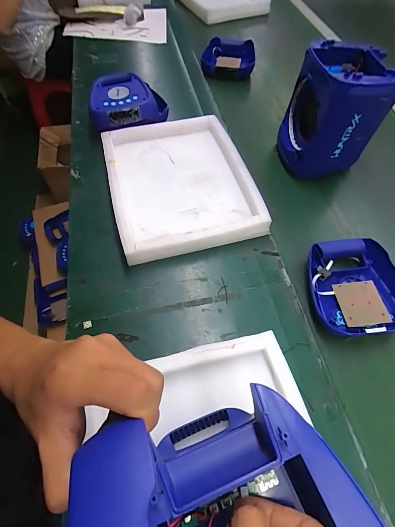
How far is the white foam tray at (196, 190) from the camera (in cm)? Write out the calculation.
Endpoints: (112, 207), (251, 175)
True size ≈ 30.7 cm
Size in pixels = sqrt((251 - 112)^2 + (207 - 175)^2) = 143 px
Focal length ≈ 280 px
Distance from the camera = focal length * true size / size in pixels = 280 * 30.7 / 143 = 60.1 cm
